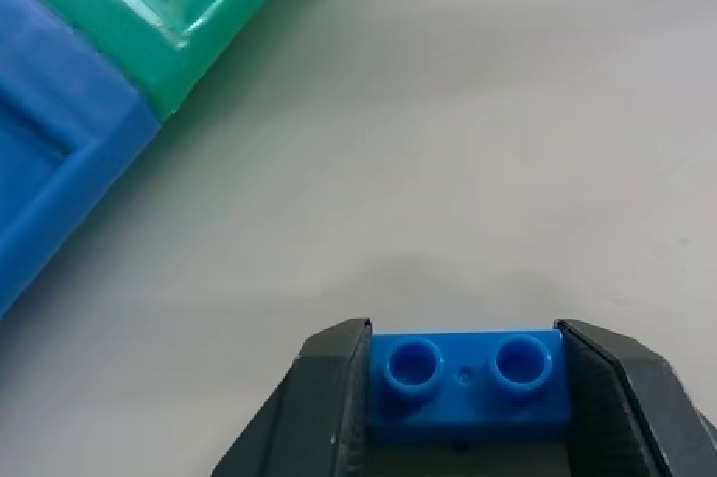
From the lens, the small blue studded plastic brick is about 9.4 cm away.
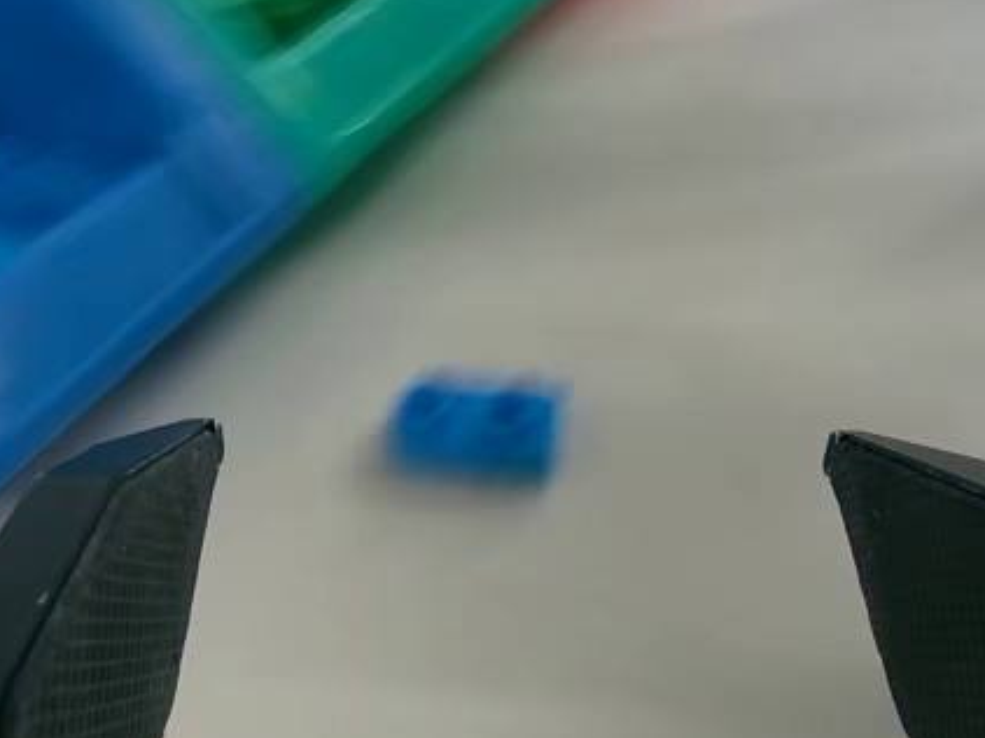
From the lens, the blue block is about 18.0 cm away.
